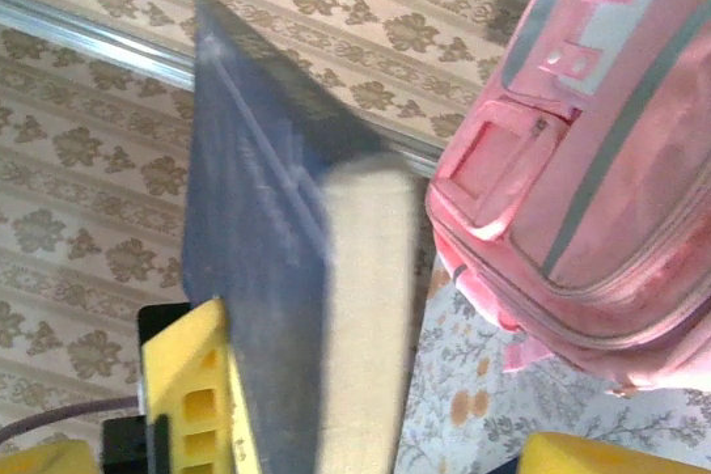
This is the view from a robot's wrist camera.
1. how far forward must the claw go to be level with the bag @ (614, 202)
about 20.4 cm
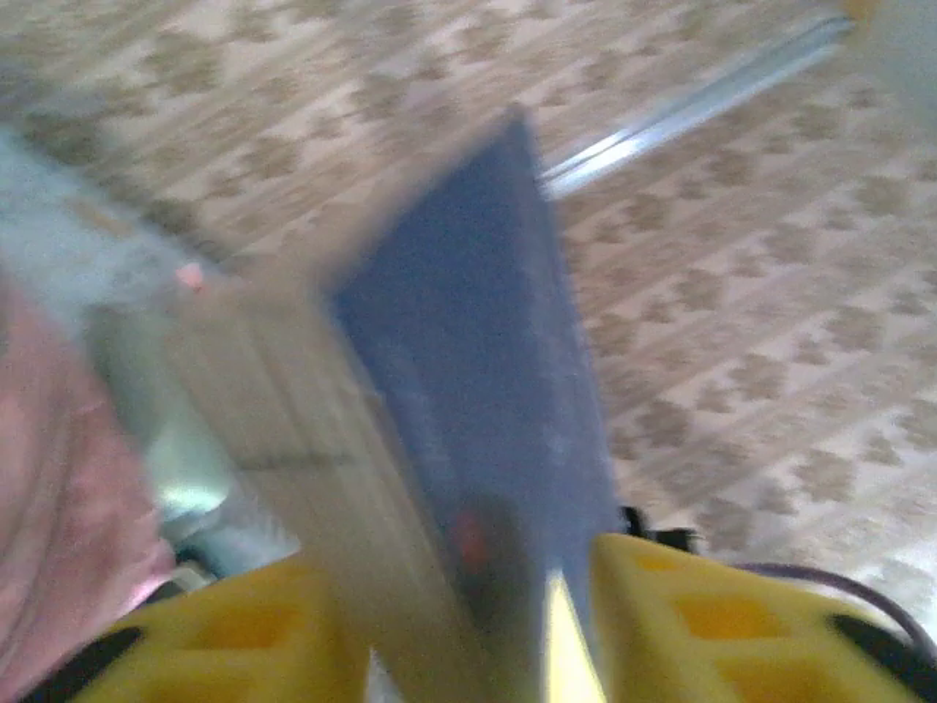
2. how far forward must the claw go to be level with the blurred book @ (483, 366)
about 0.9 cm
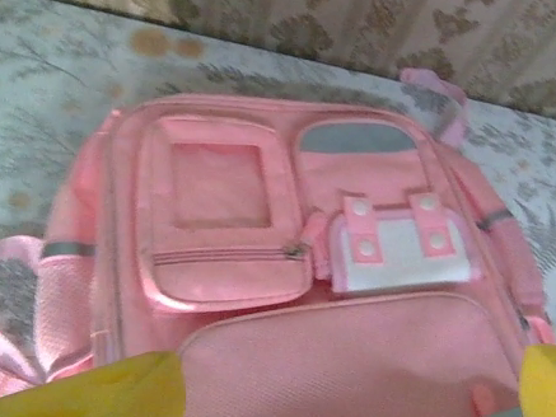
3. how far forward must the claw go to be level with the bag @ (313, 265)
about 23.0 cm
